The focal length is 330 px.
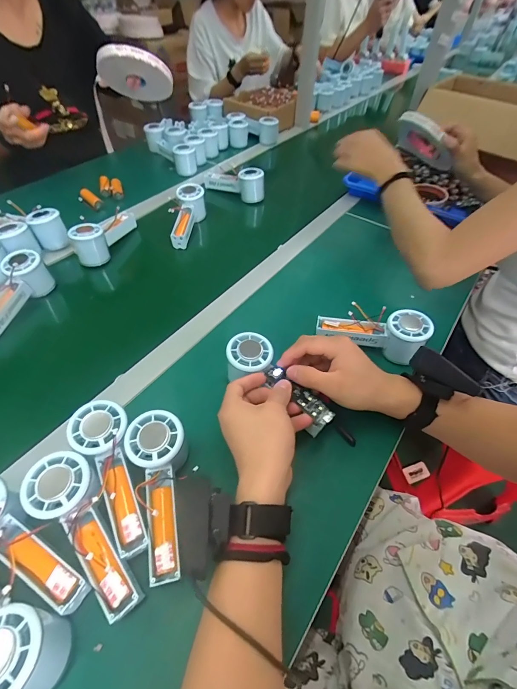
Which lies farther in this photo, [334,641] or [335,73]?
[335,73]

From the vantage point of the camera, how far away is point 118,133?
1790mm

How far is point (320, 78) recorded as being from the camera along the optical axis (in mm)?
1300

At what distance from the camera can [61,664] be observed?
0.836 feet

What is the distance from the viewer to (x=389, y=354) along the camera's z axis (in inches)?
18.29

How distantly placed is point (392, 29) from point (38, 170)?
176.6 cm

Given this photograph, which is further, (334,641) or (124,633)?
(334,641)

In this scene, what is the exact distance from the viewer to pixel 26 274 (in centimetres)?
51.0

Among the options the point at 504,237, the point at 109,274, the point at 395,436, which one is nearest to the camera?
the point at 395,436

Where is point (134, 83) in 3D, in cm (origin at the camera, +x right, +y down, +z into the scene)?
(-28.7, -60.2, 75.2)

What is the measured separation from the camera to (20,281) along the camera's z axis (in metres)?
0.507

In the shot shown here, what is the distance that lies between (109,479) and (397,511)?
1.375 ft

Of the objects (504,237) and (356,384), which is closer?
(356,384)

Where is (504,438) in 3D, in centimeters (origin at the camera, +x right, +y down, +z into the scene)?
(28.4, 10.9, 37.7)

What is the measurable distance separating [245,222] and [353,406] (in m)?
0.597

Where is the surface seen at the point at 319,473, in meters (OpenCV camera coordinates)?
(0.069, 0.146, 0.369)

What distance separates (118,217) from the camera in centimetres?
64.7

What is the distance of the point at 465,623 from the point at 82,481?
44.3 cm

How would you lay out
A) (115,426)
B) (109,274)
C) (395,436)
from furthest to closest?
(109,274) > (395,436) > (115,426)

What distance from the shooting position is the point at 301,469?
0.370 meters

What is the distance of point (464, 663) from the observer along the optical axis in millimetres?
337

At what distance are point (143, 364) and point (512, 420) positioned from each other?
0.473 metres

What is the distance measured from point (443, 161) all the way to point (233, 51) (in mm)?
1035
